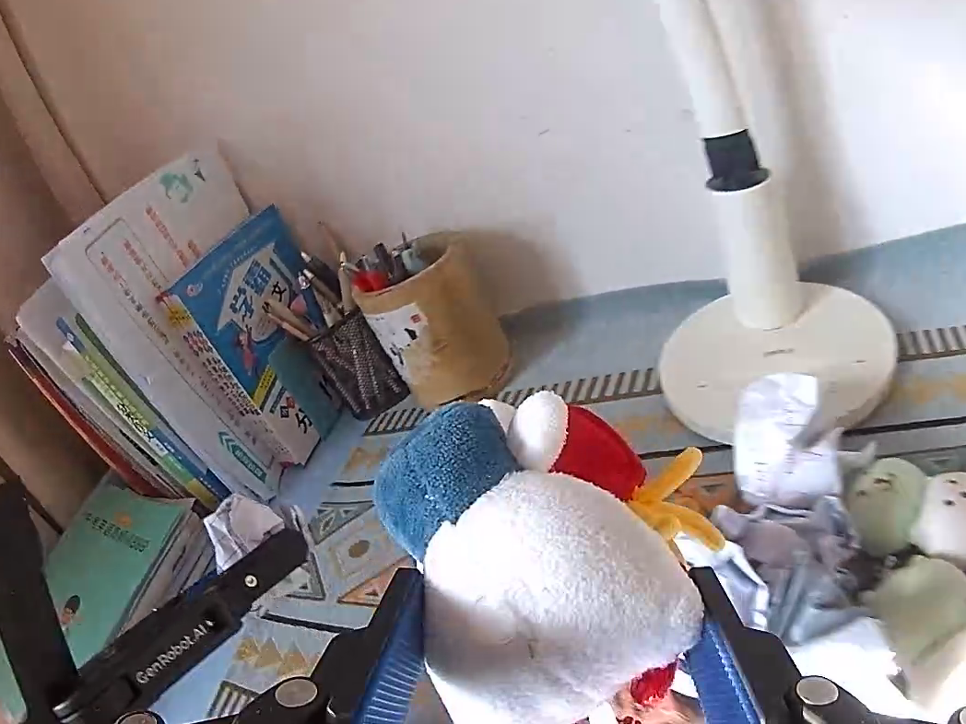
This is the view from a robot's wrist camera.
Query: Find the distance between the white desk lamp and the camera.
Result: 35.1 centimeters.
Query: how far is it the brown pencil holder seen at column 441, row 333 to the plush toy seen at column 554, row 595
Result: 34.0 centimeters.
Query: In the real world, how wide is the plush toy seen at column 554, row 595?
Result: 4.6 centimeters.
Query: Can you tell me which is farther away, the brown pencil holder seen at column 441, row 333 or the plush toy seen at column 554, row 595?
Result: The brown pencil holder.
